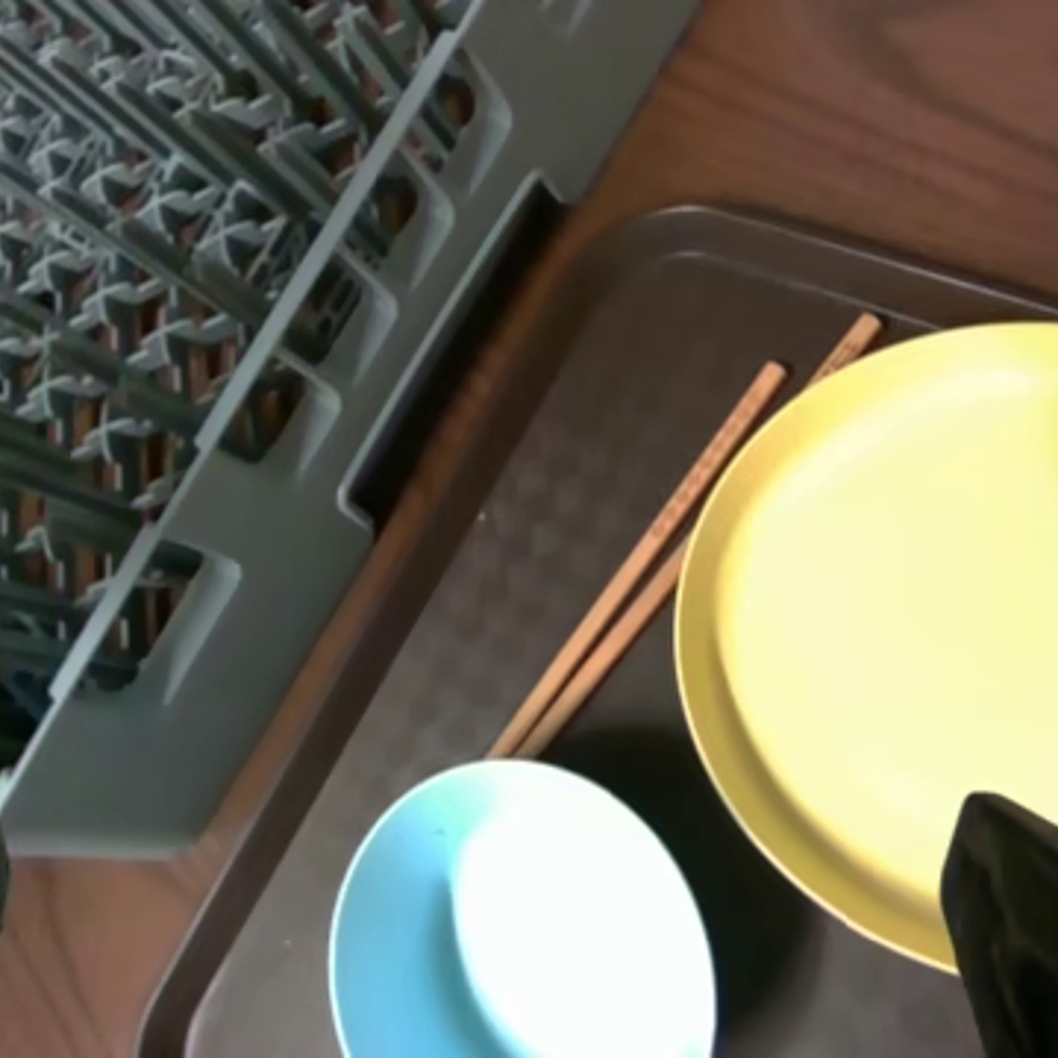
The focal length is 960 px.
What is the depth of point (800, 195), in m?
0.35
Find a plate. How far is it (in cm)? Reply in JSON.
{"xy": [1047, 577], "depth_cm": 27.8}
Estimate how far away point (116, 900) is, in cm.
40.1
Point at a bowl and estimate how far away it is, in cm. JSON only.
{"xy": [518, 930], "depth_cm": 31.7}
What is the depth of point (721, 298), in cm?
34.8
